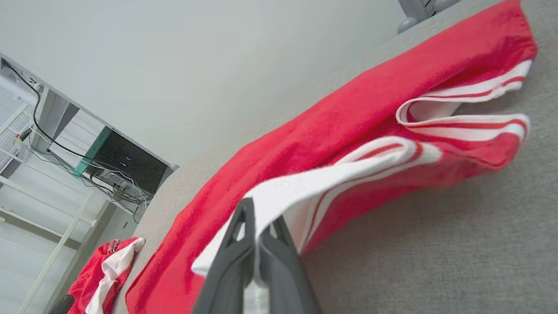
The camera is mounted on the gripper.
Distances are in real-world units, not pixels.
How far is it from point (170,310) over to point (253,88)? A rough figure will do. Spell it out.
sixty-one centimetres
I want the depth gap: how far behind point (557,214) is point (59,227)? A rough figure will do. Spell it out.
one hundred seventy-seven centimetres
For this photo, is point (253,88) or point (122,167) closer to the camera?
point (253,88)
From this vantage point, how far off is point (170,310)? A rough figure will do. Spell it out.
twenty-four centimetres
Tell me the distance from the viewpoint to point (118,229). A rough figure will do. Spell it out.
one hundred ninety-one centimetres
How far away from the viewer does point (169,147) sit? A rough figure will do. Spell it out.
one hundred two centimetres
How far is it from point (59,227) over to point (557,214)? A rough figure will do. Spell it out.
two hundred sixty-one centimetres
